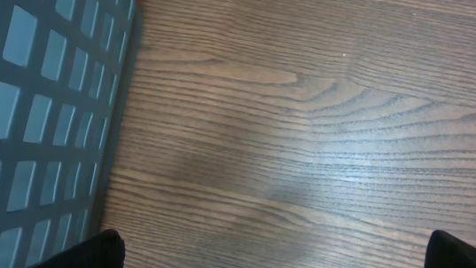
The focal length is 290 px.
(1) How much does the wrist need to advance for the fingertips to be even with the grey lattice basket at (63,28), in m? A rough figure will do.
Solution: 0.10 m
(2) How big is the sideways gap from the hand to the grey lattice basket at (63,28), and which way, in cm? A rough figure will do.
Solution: left by 12 cm
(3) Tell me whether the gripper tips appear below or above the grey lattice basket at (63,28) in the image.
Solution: below
